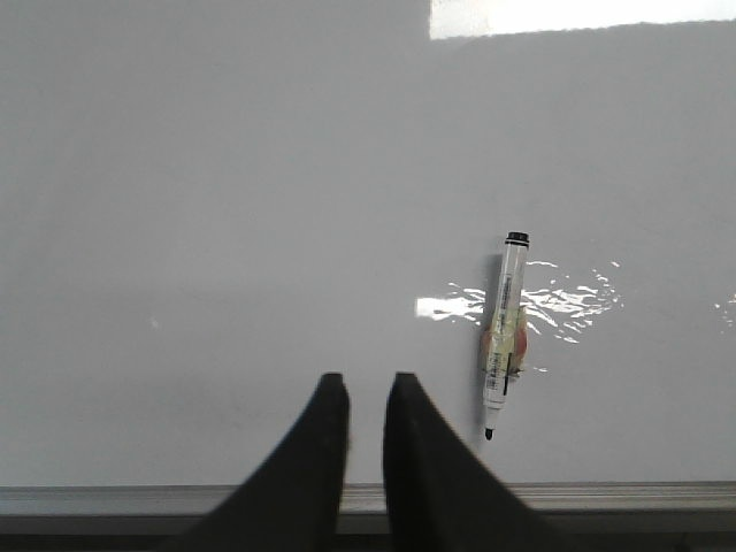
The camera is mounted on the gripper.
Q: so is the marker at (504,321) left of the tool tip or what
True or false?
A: False.
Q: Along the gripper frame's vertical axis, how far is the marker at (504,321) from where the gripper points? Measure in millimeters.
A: 100 millimeters down.
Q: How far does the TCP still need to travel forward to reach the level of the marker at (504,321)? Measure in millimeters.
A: 233 millimeters.
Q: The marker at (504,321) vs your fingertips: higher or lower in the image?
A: Higher.
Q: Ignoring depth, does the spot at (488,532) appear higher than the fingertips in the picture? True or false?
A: False.
